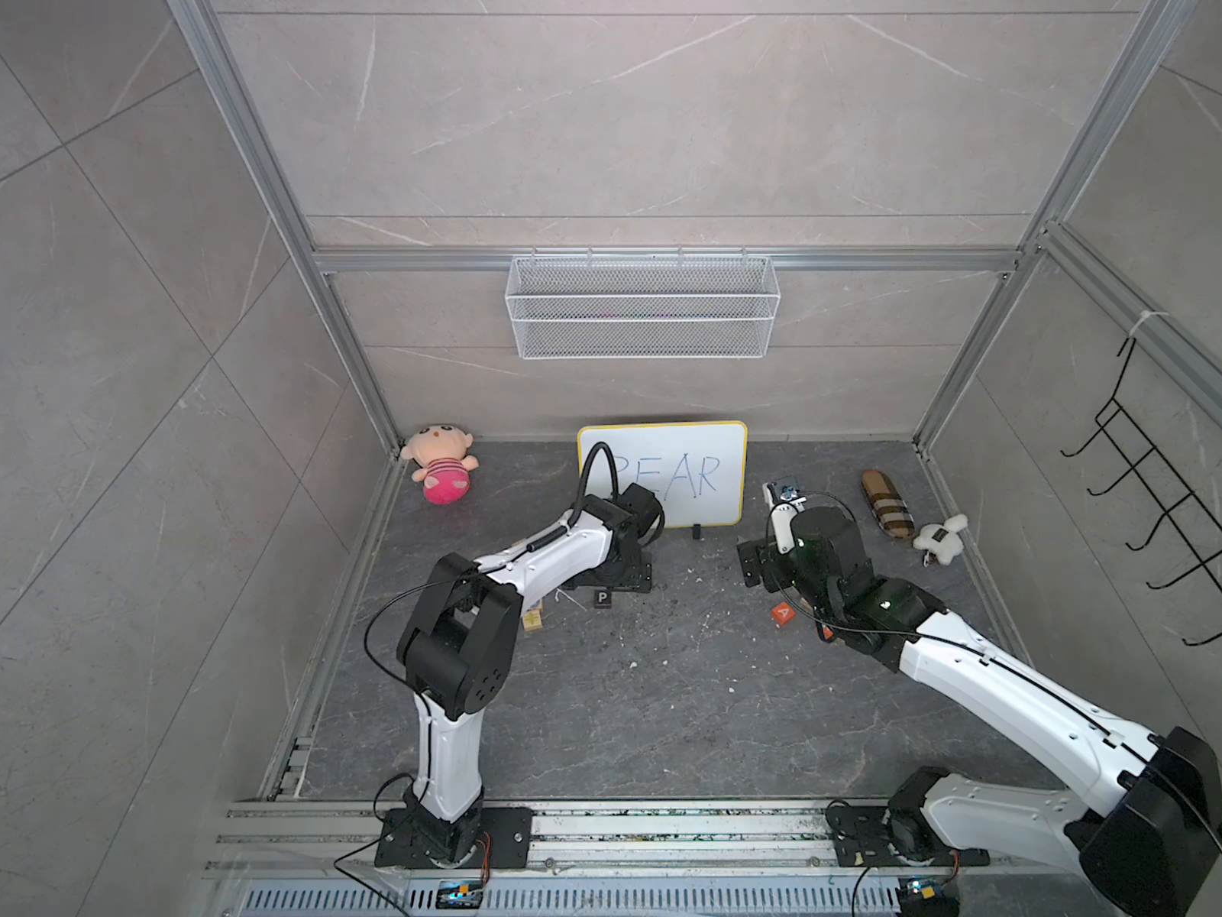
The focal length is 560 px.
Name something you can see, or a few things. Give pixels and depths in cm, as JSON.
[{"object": "pink plush doll", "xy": [440, 453], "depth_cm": 112.0}, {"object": "white wire mesh basket", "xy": [548, 319], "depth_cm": 95.6}, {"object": "white plush dog toy", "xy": [942, 542], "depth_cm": 102.7}, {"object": "striped brown glasses case", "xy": [889, 510], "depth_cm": 107.9}]
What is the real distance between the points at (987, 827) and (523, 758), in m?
0.586
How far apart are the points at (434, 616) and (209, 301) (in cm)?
56.6
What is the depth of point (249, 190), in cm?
81.9
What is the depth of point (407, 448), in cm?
113.7
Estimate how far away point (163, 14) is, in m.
0.674
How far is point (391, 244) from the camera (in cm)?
92.5
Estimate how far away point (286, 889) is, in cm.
71.9
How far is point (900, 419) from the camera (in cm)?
124.2
